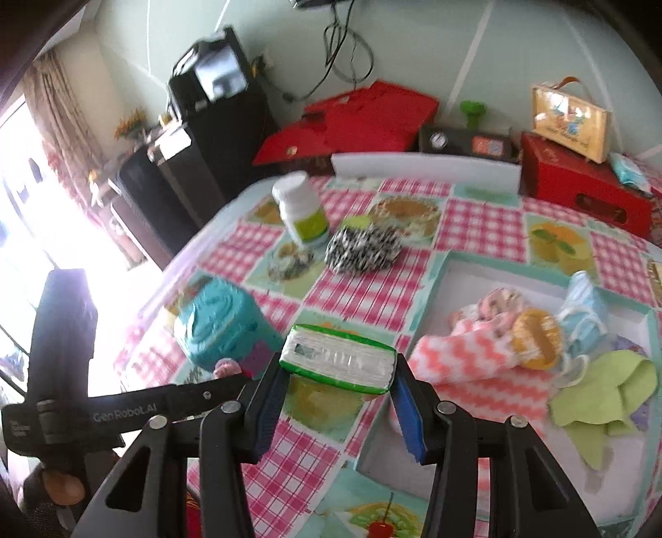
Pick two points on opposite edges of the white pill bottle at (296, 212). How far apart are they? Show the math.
Real span ≈ 5.7 cm
Opposite edges: (281, 218), (321, 203)
Span in the image = √((321 − 281)² + (218 − 203)²) = 43 px
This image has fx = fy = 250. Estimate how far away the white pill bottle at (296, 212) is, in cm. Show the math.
Distance from the camera = focal length × real span ÷ span in the image = 250 × 5.7 ÷ 43 = 33.1 cm
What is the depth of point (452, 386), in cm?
15.2
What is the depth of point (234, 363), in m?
0.171
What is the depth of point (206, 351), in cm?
18.2
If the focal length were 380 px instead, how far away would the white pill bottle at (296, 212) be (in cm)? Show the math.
Distance from the camera = focal length × real span ÷ span in the image = 380 × 5.7 ÷ 43 = 50.4 cm
